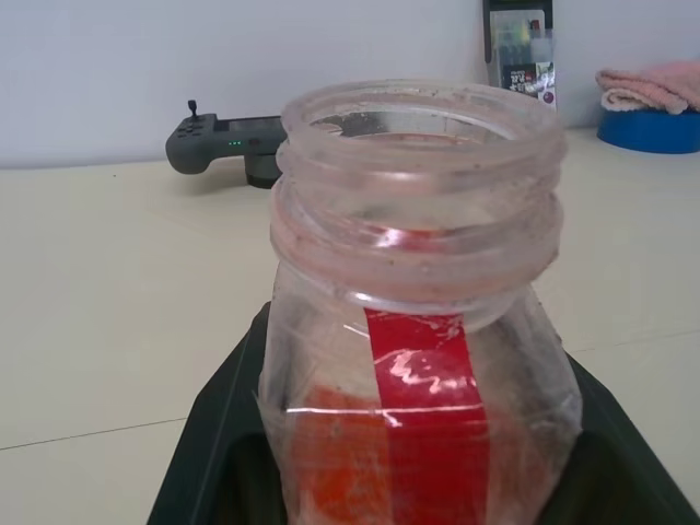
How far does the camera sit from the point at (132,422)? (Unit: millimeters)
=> 201
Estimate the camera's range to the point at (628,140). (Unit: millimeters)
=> 521
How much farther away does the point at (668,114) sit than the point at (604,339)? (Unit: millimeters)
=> 248
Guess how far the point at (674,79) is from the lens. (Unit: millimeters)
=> 484
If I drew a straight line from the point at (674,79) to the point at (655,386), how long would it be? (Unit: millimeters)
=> 442
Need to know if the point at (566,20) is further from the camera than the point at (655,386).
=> Yes.
